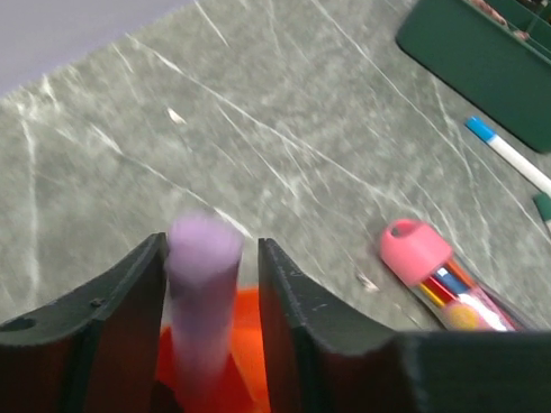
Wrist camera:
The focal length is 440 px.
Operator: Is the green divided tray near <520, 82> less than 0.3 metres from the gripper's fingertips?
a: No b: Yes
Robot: a: No
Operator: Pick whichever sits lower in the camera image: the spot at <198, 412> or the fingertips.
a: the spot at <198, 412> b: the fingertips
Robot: a: the spot at <198, 412>
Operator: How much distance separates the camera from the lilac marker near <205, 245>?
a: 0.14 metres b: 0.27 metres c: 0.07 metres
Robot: a: 0.14 metres
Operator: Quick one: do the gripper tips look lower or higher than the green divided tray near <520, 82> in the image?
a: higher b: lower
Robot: b: lower
